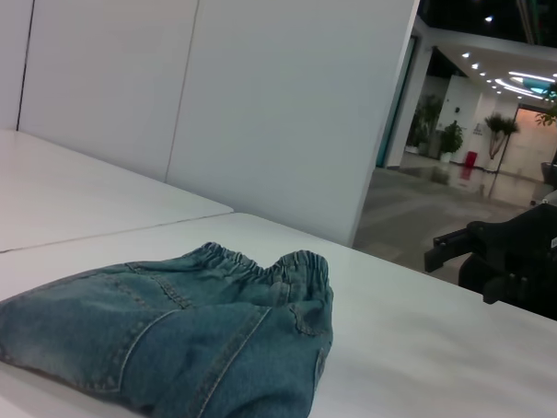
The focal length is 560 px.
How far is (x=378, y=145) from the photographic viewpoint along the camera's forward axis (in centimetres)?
93.2

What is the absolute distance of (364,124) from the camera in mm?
924

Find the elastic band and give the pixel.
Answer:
(265, 271)

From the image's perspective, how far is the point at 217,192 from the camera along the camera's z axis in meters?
1.055

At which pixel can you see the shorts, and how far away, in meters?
(178, 337), 0.373 meters

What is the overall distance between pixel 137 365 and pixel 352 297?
36.5 centimetres

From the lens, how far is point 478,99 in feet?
16.676

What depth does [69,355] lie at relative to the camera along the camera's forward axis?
0.373 meters

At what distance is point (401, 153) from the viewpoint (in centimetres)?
541.5

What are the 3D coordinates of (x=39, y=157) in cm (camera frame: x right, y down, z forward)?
(-44.2, -9.5, 104.2)

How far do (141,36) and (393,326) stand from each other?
2.505 ft

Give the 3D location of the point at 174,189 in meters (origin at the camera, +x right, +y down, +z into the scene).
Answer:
(-0.195, -0.037, 1.049)

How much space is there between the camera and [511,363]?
0.593 meters

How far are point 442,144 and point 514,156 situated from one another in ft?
2.036

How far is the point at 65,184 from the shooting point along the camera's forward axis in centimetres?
89.6

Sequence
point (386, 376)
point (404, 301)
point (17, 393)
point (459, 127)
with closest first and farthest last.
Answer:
point (17, 393), point (386, 376), point (404, 301), point (459, 127)

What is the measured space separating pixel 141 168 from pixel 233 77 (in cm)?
27.0

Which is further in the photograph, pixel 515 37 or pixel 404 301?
pixel 515 37

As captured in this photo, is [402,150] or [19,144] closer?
[19,144]
